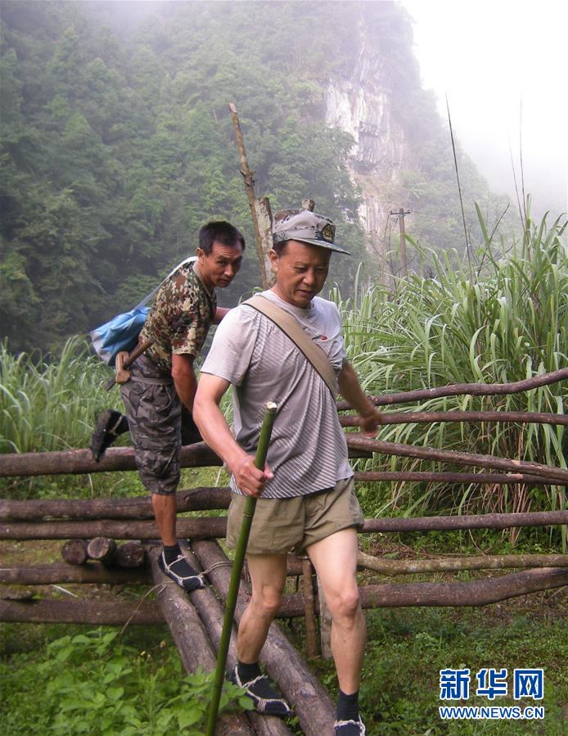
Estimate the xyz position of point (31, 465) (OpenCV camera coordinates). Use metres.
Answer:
(-1.37, 0.53, 4.09)

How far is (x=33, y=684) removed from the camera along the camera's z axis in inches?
133

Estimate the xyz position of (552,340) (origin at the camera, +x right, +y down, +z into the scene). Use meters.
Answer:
(1.74, -0.18, 4.86)

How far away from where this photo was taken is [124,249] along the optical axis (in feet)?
93.4

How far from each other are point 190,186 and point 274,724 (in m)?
31.8

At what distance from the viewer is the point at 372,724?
112 inches

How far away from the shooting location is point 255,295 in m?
2.42

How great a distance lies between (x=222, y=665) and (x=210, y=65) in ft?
156

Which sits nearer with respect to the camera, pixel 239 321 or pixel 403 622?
pixel 239 321

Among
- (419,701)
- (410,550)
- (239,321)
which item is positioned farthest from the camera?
(410,550)

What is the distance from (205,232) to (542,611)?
2642 mm

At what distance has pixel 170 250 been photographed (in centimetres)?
2958

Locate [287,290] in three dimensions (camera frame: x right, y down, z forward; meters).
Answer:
(0.01, -0.25, 2.39)

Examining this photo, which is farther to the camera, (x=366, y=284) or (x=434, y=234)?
(x=434, y=234)

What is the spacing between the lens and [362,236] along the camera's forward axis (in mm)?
25703

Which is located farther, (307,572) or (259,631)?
(307,572)

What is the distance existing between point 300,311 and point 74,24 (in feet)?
134

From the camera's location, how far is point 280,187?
30.5 meters

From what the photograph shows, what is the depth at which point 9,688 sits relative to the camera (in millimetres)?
3393

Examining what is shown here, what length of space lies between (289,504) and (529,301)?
10.5 feet

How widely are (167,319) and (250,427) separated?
98 centimetres

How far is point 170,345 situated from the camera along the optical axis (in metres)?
3.40

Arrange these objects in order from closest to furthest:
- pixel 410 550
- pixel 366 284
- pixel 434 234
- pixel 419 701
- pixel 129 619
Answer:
1. pixel 419 701
2. pixel 129 619
3. pixel 410 550
4. pixel 366 284
5. pixel 434 234
